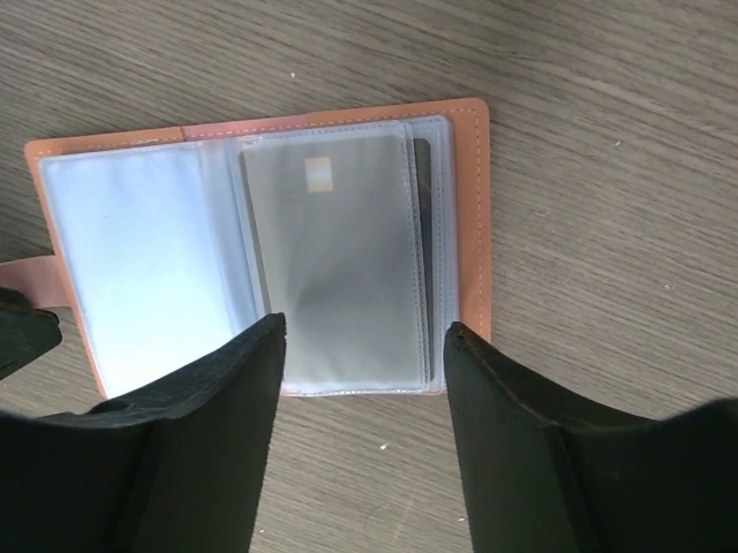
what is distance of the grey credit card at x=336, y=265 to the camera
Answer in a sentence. The grey credit card at x=336, y=265 is at a depth of 15 cm.
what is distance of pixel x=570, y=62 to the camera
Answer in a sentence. Pixel x=570, y=62 is at a depth of 14 cm.
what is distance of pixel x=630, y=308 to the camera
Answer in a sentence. Pixel x=630, y=308 is at a depth of 16 cm.
